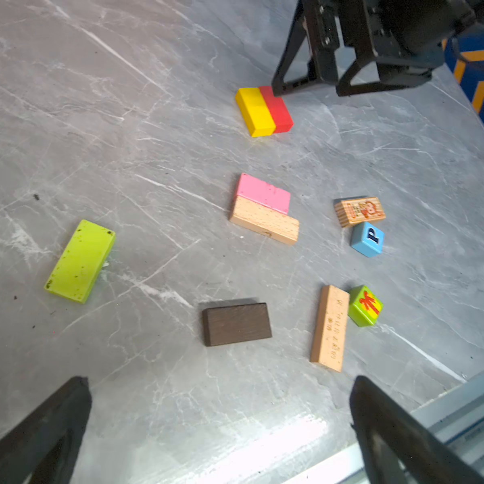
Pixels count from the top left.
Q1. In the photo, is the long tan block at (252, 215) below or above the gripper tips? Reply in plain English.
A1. The long tan block at (252, 215) appears above the gripper tips in the photo.

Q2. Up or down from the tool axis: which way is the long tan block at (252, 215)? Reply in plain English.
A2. To aim directly at the long tan block at (252, 215), the end effector must shift, in its own frame, down.

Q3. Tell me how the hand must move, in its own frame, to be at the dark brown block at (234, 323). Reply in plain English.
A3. Using the gripper's own axes, the move from the fingertips to the dark brown block at (234, 323) is 14mm to the right, 85mm down and 122mm forward.

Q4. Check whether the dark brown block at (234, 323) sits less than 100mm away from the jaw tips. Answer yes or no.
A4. No

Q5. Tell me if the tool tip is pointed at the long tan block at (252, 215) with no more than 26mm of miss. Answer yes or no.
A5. No

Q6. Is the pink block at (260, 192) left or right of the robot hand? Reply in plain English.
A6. In the photo, the pink block at (260, 192) is found to the right of the gripper.

